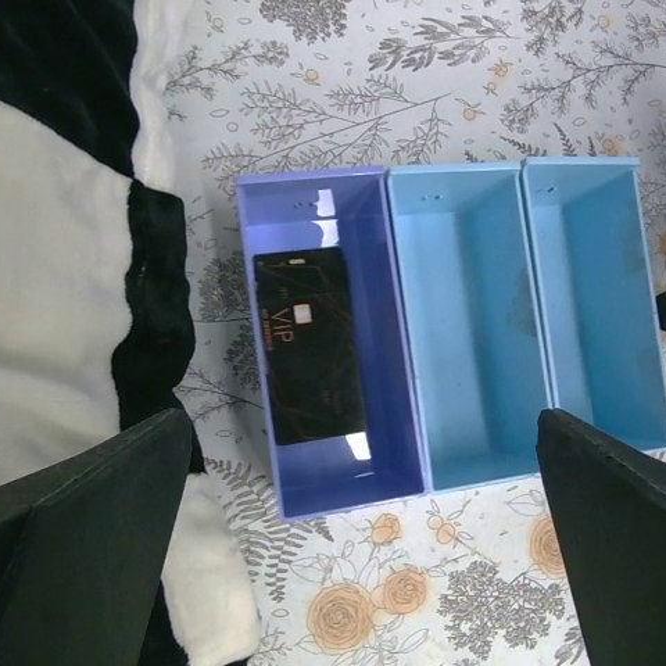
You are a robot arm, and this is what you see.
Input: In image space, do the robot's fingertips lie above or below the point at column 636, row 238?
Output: below
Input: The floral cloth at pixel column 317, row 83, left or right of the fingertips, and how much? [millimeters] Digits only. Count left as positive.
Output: +35
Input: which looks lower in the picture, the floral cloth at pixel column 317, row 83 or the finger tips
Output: the finger tips
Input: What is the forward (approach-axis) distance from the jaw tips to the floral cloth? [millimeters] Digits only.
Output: 287
